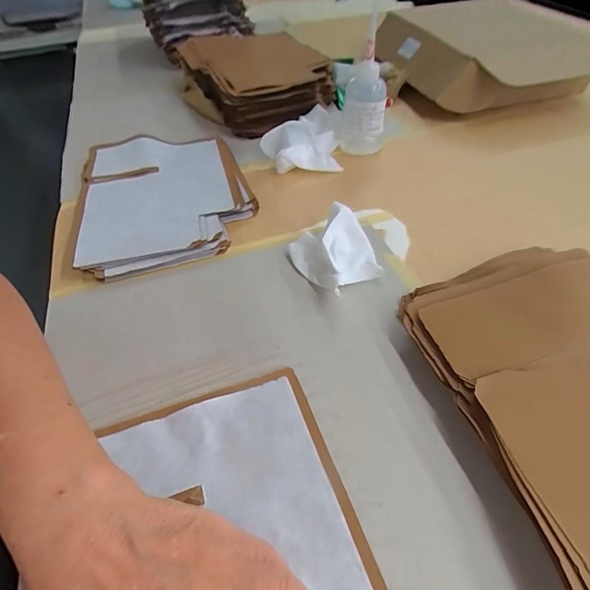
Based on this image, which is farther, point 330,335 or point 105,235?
point 105,235

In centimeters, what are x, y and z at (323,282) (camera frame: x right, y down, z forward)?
(3.0, -1.2, 37.0)

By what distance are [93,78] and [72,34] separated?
6.154 ft

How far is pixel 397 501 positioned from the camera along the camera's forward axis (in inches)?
9.74

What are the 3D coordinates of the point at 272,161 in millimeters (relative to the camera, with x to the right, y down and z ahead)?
(-33, -200, 545)

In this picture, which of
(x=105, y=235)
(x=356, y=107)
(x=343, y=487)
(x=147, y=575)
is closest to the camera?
(x=147, y=575)

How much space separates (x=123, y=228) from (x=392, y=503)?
396 mm

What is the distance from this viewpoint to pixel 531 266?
33.0cm

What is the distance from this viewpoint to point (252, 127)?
0.58 m

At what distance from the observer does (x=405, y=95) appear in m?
0.65

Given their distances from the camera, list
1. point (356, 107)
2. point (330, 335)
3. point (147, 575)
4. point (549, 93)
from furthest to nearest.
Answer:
point (549, 93), point (356, 107), point (330, 335), point (147, 575)

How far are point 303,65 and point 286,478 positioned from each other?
2.250 feet

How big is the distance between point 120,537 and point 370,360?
217 mm

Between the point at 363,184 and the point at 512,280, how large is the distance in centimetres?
25.2

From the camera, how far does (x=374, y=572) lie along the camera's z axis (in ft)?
0.73

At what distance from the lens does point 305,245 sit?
397 millimetres

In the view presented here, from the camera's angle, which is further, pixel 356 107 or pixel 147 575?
pixel 356 107

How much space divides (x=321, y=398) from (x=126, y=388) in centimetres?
16.7

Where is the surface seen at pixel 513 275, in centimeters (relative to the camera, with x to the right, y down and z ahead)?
(20.3, -1.8, 32.5)

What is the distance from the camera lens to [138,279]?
0.39 m

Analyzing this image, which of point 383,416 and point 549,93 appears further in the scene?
point 549,93

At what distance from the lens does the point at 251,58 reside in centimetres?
70.0

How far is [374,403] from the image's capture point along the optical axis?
290 mm
